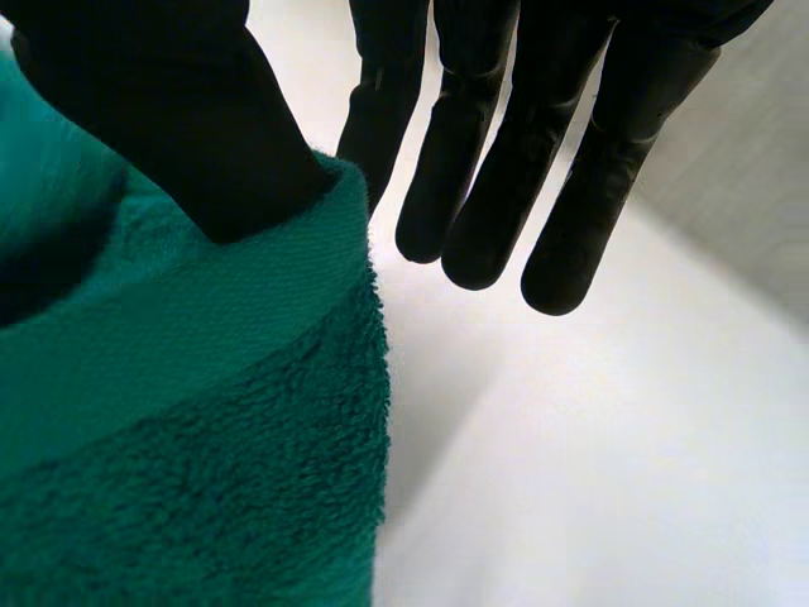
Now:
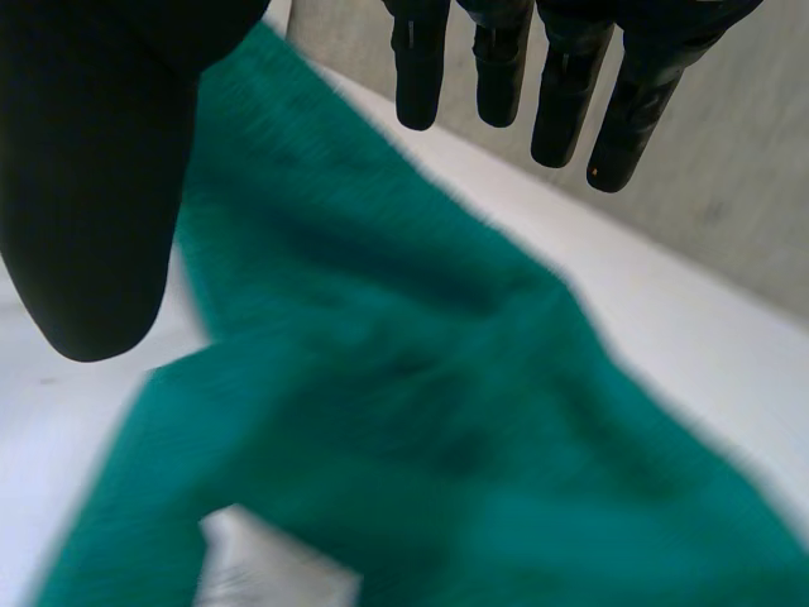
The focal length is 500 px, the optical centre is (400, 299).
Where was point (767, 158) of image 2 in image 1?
[731, 73]
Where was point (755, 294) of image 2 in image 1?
[694, 224]
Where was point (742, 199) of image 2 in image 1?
[697, 118]
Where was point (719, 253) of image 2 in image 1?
[665, 178]
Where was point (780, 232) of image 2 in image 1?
[730, 158]
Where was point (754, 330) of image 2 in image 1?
[682, 261]
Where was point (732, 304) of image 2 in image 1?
[668, 232]
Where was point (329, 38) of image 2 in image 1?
out of view
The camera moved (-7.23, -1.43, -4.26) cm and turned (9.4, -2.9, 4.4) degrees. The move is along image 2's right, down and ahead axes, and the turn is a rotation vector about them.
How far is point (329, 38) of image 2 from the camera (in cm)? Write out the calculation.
Match in image 1: out of view, so can't triangulate
Depth by eye: about 88.6 cm
